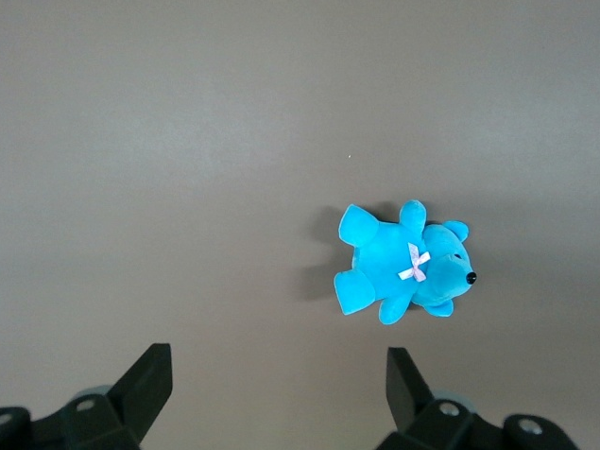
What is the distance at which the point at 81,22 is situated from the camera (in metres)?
0.513

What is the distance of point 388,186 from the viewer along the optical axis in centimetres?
52.6

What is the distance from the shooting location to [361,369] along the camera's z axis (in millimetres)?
578

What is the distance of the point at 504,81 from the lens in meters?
0.498

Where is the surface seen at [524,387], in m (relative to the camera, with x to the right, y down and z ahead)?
(0.353, 0.254, 0.566)

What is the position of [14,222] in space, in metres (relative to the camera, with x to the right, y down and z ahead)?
(-0.441, -0.004, 0.566)

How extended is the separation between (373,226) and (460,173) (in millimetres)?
147

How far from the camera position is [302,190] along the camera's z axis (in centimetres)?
53.6

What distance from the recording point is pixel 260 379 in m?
0.590

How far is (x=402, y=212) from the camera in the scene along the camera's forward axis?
524 millimetres

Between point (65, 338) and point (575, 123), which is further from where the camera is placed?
point (65, 338)

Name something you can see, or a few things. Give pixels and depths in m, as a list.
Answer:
- teddy (404, 272): 0.502 m

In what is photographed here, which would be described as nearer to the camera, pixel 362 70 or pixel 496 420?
pixel 362 70

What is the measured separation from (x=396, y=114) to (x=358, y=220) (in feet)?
0.518

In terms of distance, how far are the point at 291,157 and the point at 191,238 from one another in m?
0.194

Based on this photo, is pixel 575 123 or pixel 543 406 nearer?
pixel 575 123

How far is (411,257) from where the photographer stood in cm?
50.6

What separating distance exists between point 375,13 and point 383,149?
18.0 cm
